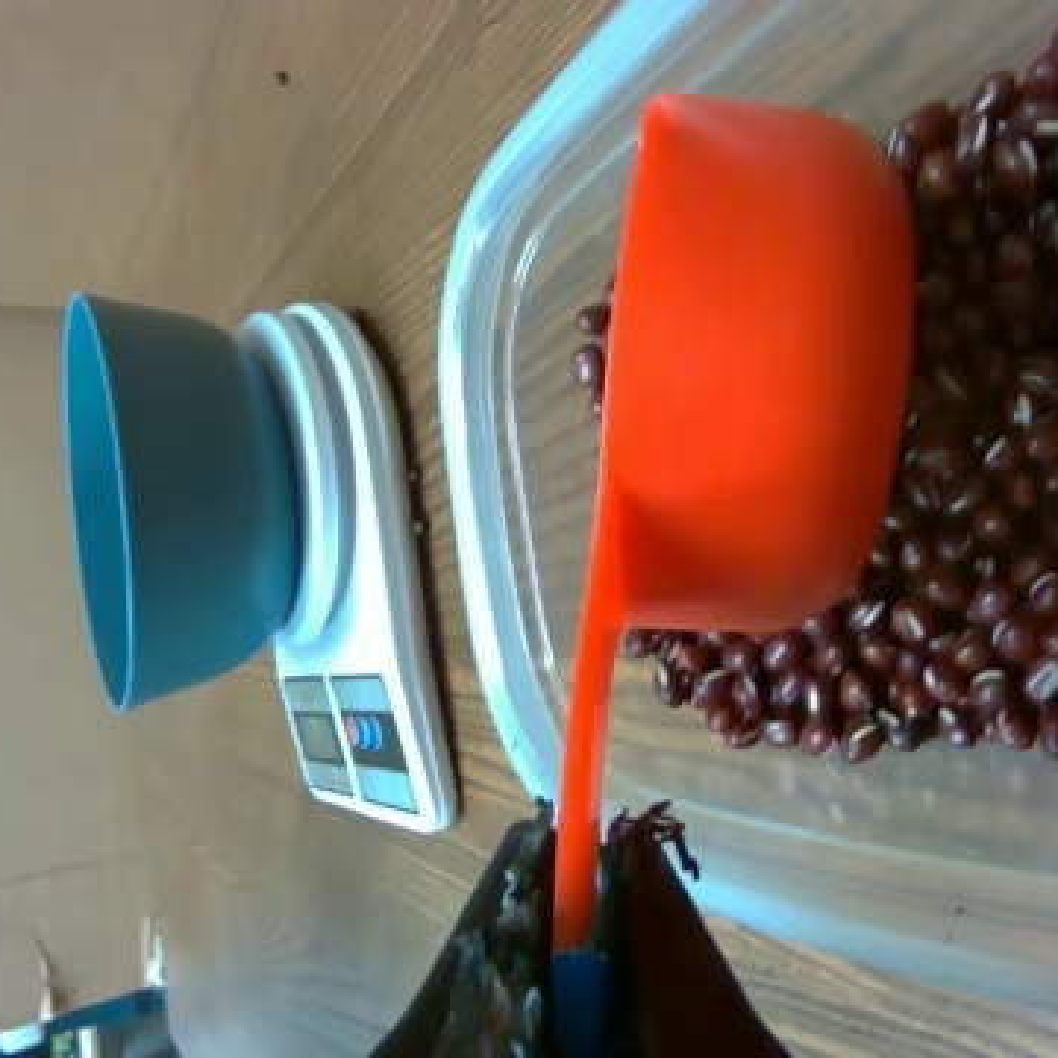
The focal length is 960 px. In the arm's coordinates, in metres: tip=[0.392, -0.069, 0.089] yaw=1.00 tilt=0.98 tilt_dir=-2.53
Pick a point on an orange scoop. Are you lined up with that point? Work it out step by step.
Orange scoop: at (762, 342)
Spot straight below the gripper: (1000, 741)
Offset right in the picture ≈ 0.001 m
Offset up in the picture ≈ 0.053 m
Picture right, in the arm's axes = (cos(yaw), sin(yaw)) = (cos(1.00), sin(1.00)) = (0.540, 0.841)
Picture up, in the arm's axes = (-sin(yaw), cos(yaw)) = (-0.841, 0.540)
Move = offset right × picture right + offset up × picture up = 0.001 × (0.540, 0.841) + 0.053 × (-0.841, 0.540) = (-0.044, 0.029) m
New position = tip + move = (0.392, -0.069) + (-0.044, 0.029) = (0.348, -0.040) m
Length of the move = √((-0.044)² + 0.029²) = 0.053 m
Lined up (within 0.02 m)? 0.053 ≥ 0.02, so no
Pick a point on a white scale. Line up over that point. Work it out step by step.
White scale: at (357, 674)
Spot straight below the gripper: (1000, 741)
Offset right in the picture ≈ -0.284 m
Offset up in the picture ≈ -0.056 m, after correcting for the viewing angle (in raw pixels, the point is above the landing spot)
Picture right, in the arm's axes = (cos(yaw), sin(yaw)) = (cos(1.00), sin(1.00)) = (0.540, 0.841)
Picture up, in the arm's axes = (-sin(yaw), cos(yaw)) = (-0.841, 0.540)
Move = offset right × picture right + offset up × picture up = -0.284 × (0.540, 0.841) + (-0.056) × (-0.841, 0.540) = (-0.106, -0.269) m
New position = tip + move = (0.392, -0.069) + (-0.106, -0.269) = (0.286, -0.338) m
Length of the move = √((-0.106)² + (-0.269)²) = 0.289 m
Lined up before moving (within 0.02 m)? 0.289 ≥ 0.02, so no
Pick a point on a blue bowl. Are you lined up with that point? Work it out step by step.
Blue bowl: at (180, 456)
Spot straight below the gripper: (1000, 741)
Offset right in the picture ≈ -0.277 m
Offset up in the picture ≈ 0.031 m
Picture right, in the arm's axes = (cos(yaw), sin(yaw)) = (cos(1.00), sin(1.00)) = (0.540, 0.841)
Picture up, in the arm's axes = (-sin(yaw), cos(yaw)) = (-0.841, 0.540)
Move = offset right × picture right + offset up × picture up = -0.277 × (0.540, 0.841) + 0.031 × (-0.841, 0.540) = (-0.176, -0.216) m
New position = tip + move = (0.392, -0.069) + (-0.176, -0.216) = (0.216, -0.285) m
Length of the move = √((-0.176)² + (-0.216)²) = 0.279 m
Lined up (within 0.02 m)? 0.279 ≥ 0.02, so no
